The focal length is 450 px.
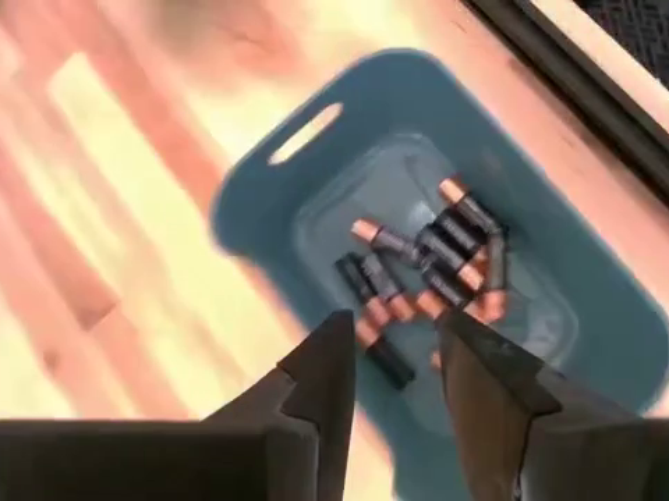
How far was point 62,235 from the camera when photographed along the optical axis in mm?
351

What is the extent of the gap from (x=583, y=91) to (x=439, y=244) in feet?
0.369

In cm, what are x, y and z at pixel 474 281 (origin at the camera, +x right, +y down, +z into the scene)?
(8.0, 1.8, 25.4)

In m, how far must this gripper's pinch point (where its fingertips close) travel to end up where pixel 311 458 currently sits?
0.056

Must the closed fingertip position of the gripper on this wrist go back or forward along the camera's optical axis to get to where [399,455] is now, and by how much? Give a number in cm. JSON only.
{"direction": "forward", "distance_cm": 11.5}

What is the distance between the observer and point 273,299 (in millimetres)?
302

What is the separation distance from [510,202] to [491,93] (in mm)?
73

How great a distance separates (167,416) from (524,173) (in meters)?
0.279

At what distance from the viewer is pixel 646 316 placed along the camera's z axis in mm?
181

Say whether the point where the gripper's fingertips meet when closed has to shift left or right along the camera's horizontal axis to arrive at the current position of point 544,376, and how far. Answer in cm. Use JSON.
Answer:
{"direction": "right", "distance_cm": 1.8}

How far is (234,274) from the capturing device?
0.311m

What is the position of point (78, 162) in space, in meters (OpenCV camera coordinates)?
(-0.196, -0.068, 0.351)

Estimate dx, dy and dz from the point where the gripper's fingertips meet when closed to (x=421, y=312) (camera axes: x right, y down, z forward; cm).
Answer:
(3.9, 1.8, 16.3)

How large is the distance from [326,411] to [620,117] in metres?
0.243

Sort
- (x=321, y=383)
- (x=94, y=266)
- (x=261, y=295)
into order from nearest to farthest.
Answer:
1. (x=321, y=383)
2. (x=261, y=295)
3. (x=94, y=266)

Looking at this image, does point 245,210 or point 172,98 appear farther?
point 172,98

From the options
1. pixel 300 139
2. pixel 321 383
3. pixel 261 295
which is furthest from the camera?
pixel 261 295

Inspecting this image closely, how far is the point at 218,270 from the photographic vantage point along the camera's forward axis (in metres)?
0.315

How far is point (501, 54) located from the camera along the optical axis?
0.883ft

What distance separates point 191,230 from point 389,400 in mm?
178

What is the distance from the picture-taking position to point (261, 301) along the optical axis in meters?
0.305

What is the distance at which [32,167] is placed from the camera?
363mm

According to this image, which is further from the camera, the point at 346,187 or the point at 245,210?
the point at 346,187

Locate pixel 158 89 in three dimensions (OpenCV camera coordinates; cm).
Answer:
(-12.9, -11.8, 33.6)

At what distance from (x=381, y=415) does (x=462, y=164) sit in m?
0.150

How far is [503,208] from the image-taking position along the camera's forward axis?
25.4 centimetres

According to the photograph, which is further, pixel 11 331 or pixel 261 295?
pixel 11 331
